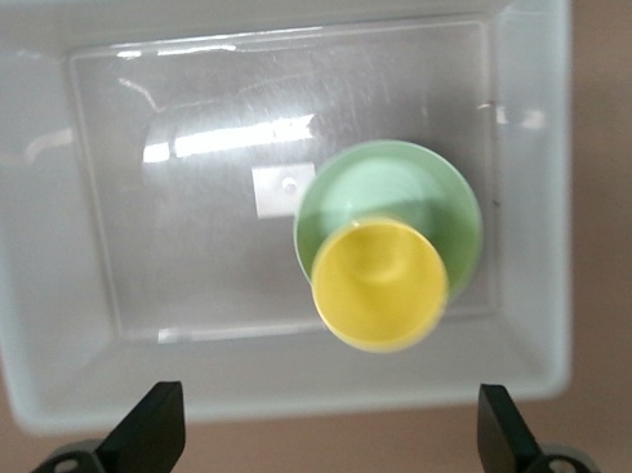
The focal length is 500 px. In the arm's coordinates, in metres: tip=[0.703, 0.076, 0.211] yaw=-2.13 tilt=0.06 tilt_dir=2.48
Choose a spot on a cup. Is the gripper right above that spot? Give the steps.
Cup: pixel (386, 277)
Where the gripper would land: (348, 287)
Offset right in the image ≈ 0.025 m
Offset up in the image ≈ 0.003 m
Image right, in the arm's axes = (cos(yaw), sin(yaw)) = (cos(-2.13), sin(-2.13)) = (-0.531, -0.848)
Image up, in the arm's axes = (-sin(yaw), cos(yaw)) = (0.848, -0.531)
Move = offset right × image right + offset up × image up = 0.025 × (-0.531, -0.848) + 0.003 × (0.848, -0.531) = (-0.011, -0.023) m
New position = tip + move = (0.703, 0.076) + (-0.011, -0.023) = (0.692, 0.053) m
Distance to move = √((-0.011)² + (-0.023)²) = 0.025 m
Lined up (within 0.02 m)? 0.025 ≥ 0.02, so no
